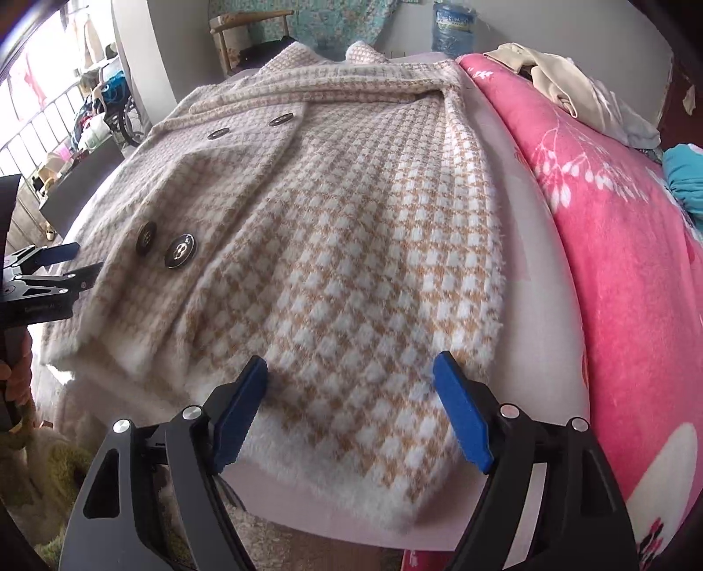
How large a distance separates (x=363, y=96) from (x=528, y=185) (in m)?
0.219

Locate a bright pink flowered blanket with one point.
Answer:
(615, 245)

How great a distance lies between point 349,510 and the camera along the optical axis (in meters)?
0.092

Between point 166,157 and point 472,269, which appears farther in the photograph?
point 166,157

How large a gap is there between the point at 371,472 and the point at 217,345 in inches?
3.77

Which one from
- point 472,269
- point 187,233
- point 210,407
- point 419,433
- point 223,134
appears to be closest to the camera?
point 210,407

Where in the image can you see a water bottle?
(452,26)

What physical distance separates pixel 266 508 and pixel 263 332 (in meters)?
0.091

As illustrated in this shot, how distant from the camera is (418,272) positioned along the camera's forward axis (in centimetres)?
13.7

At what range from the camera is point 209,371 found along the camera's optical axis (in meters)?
0.119

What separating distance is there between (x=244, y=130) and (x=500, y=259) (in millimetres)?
263

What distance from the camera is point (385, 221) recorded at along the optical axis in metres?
0.161

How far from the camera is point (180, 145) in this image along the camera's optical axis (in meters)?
0.265

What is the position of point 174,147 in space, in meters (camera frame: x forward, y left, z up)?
(0.266, 0.232, 0.190)

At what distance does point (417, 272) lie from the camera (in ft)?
0.450

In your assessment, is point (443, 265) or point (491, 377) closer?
point (491, 377)

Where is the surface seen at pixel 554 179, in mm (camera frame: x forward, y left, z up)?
(181, -190, 103)

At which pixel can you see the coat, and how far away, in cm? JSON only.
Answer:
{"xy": [351, 245], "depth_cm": 14.5}

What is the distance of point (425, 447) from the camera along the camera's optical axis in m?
0.090

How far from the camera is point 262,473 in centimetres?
10.3
